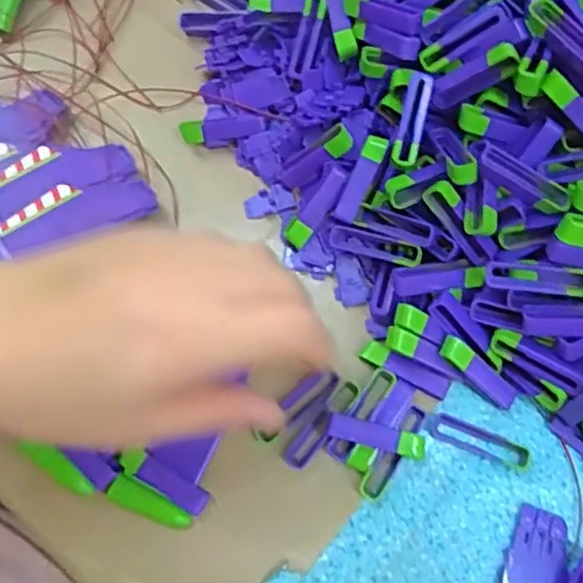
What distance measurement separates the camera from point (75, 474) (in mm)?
317

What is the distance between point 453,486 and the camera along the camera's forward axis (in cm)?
31.2

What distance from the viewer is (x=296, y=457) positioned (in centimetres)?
31.6

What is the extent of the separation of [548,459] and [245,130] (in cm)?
22.6

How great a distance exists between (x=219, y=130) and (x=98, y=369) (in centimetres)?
17.1

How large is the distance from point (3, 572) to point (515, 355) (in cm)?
31.5

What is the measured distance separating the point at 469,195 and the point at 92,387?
0.584 ft

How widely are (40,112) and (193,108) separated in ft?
0.263

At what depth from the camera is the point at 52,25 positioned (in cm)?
38.0

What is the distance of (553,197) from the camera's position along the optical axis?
28.7 centimetres

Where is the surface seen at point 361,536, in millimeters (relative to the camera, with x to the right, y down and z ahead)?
(34, 110, 310)

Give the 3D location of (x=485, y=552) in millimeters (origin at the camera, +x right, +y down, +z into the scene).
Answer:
(90, 118, 305)

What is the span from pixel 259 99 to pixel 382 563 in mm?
238

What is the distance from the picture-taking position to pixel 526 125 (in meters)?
0.292

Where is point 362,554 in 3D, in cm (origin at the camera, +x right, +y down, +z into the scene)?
(3.4, 11.8, 30.8)

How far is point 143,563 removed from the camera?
0.316m

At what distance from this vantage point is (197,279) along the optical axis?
0.235 metres

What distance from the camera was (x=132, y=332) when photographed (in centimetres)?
22.5
